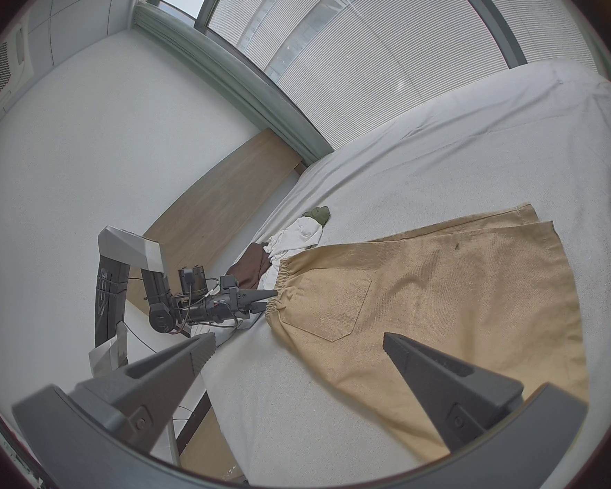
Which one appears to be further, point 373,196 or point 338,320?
point 373,196

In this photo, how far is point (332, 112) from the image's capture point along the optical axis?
109.7 centimetres

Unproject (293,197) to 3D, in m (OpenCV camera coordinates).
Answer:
(-0.072, -0.273, 1.034)

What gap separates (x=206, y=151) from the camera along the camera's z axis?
1.028 metres

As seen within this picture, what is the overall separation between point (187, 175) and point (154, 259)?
896 millimetres

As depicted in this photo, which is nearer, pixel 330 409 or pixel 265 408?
pixel 330 409

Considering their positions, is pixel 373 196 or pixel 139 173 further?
pixel 139 173

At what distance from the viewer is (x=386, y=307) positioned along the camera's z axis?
0.698 feet

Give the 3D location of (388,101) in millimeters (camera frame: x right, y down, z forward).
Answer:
(511, -863, 865)

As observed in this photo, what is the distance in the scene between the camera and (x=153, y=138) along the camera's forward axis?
31.86 inches

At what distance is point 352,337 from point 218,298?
10.59 inches

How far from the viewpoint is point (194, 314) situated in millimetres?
323

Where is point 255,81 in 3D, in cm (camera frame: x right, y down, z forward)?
(-33.6, -114.2, 96.7)

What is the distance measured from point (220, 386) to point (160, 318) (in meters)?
0.217

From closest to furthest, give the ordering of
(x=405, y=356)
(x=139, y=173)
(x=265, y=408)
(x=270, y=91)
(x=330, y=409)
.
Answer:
(x=405, y=356) < (x=330, y=409) < (x=265, y=408) < (x=139, y=173) < (x=270, y=91)

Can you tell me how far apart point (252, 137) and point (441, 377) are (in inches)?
62.02

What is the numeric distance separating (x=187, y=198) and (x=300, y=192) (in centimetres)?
65.3

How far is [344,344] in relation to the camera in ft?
0.697

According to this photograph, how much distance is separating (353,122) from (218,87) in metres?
1.103

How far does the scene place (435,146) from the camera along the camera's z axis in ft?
1.248

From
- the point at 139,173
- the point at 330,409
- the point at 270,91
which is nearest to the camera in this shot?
the point at 330,409

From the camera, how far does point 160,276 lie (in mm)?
302

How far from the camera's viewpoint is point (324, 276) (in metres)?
0.326
